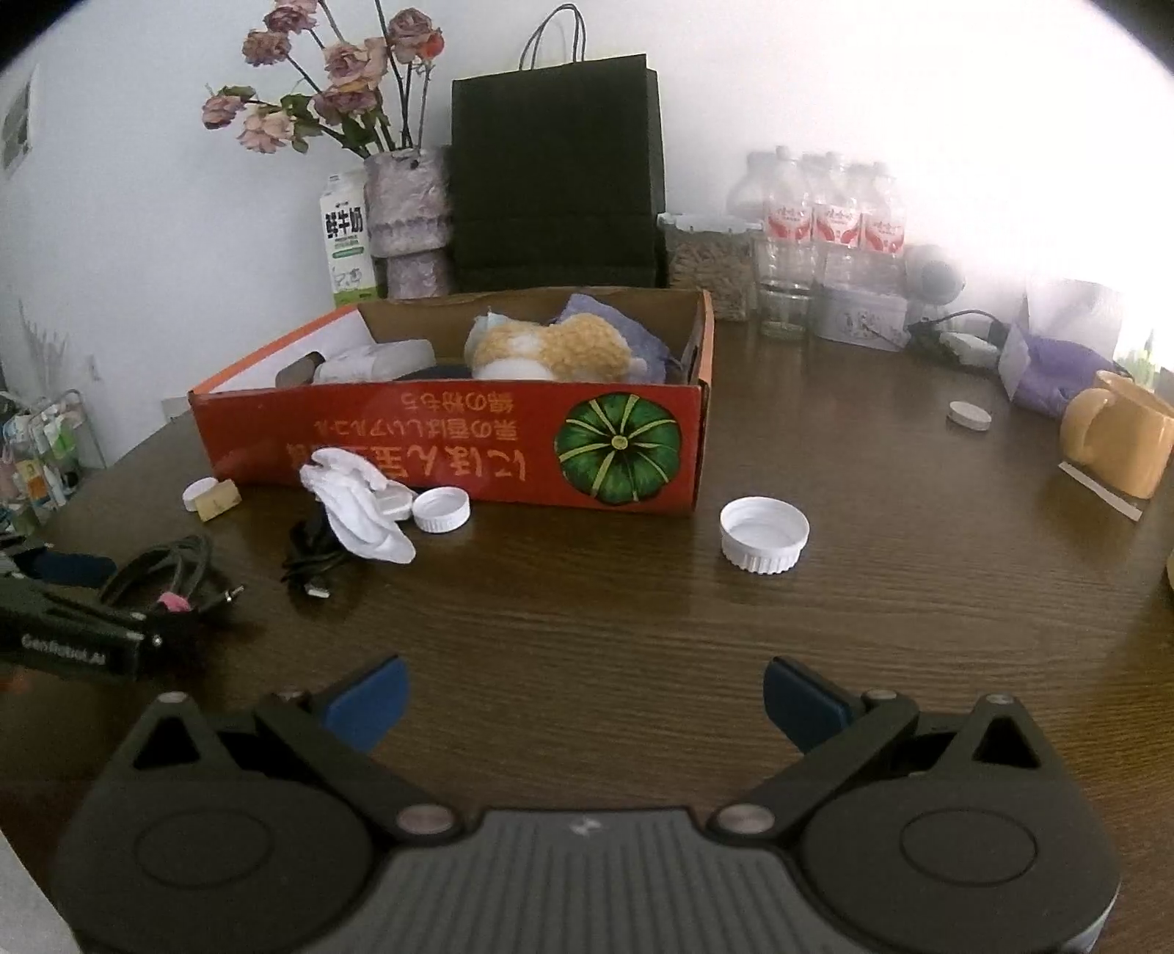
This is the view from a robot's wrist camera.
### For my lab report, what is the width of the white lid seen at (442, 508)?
3.1 centimeters

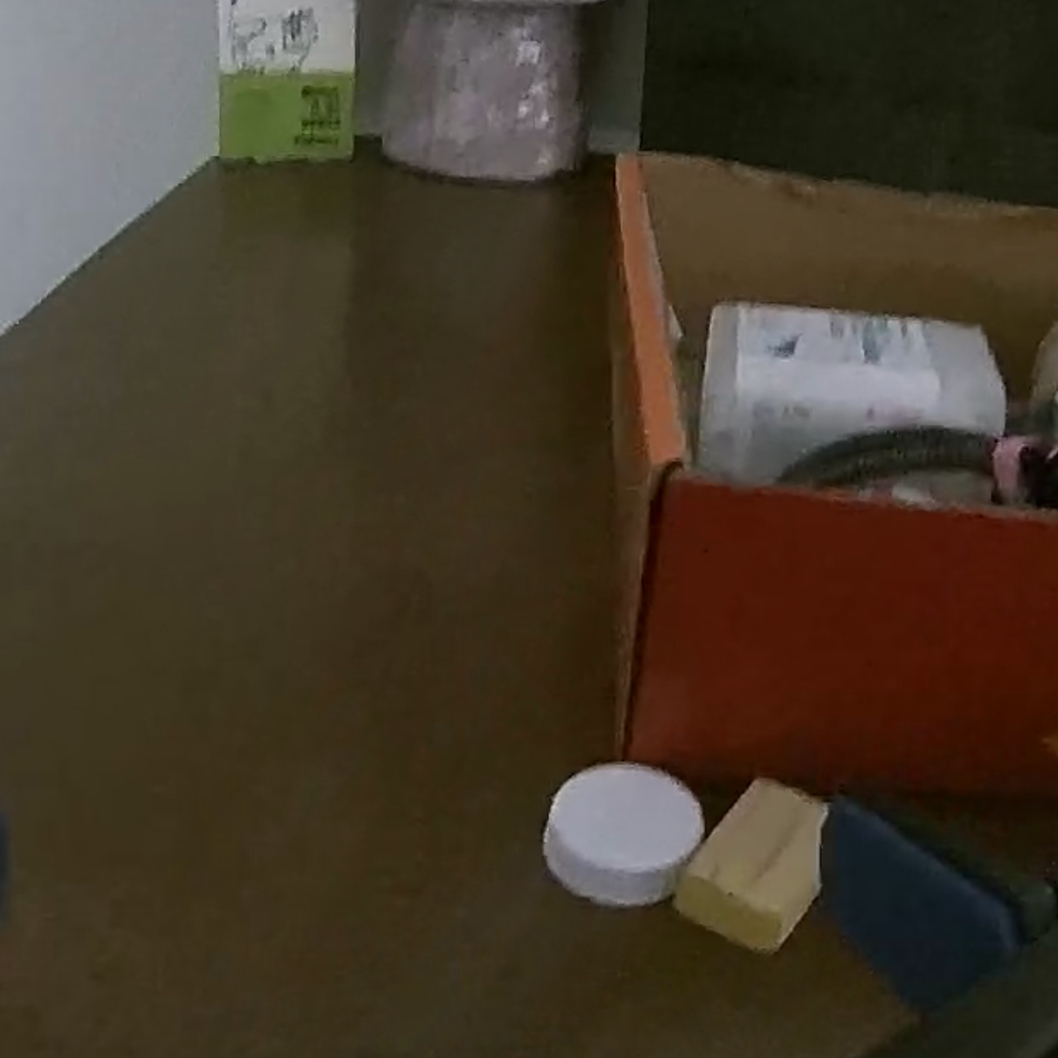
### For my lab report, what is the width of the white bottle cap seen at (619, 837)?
2.7 centimeters

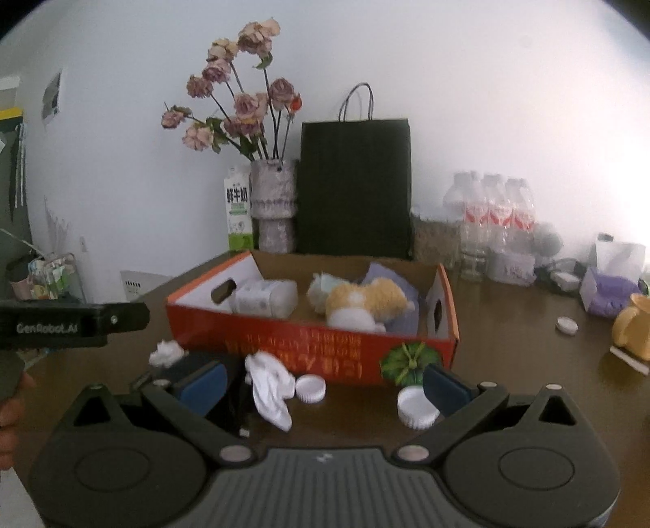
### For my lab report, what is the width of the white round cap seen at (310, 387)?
3.0 centimeters

